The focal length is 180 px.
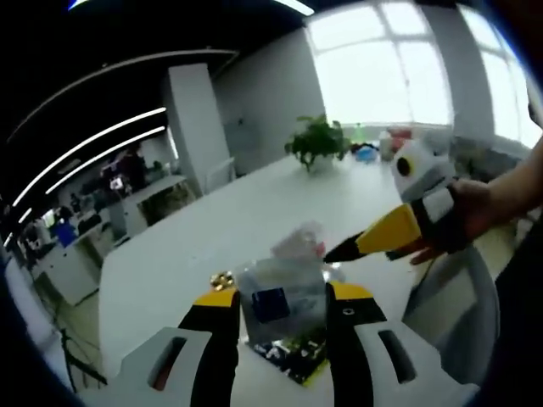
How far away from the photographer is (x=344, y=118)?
2152mm

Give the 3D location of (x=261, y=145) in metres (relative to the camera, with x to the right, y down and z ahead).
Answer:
(-0.263, -1.087, 3.291)

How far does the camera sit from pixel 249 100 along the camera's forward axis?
2974 mm

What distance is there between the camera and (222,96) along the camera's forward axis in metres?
3.302

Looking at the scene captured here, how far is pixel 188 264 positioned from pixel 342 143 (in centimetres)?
94.4

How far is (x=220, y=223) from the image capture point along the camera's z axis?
748 millimetres

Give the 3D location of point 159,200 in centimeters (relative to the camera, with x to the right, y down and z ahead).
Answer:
(-224.4, -4.6, 295.7)

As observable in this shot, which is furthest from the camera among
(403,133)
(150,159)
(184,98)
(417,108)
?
(150,159)

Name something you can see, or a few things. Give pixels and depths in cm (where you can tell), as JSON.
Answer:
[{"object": "clear squarish bottle", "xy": [276, 292]}, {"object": "white table", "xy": [204, 237], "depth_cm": 66.7}, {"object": "potted plant", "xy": [316, 140], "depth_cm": 92.6}, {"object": "blurred clear-capped bottle", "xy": [297, 242]}, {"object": "dark green packet", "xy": [288, 363]}]

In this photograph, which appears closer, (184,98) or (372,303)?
(372,303)

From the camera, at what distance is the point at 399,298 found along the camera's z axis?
10.40 inches

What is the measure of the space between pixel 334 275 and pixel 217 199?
903 mm

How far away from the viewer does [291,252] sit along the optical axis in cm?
24.8

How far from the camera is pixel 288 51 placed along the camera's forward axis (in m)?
2.068

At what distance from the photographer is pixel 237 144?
3654 millimetres

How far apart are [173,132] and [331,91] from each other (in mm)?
2623

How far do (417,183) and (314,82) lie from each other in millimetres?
2644

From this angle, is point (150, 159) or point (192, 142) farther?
point (150, 159)
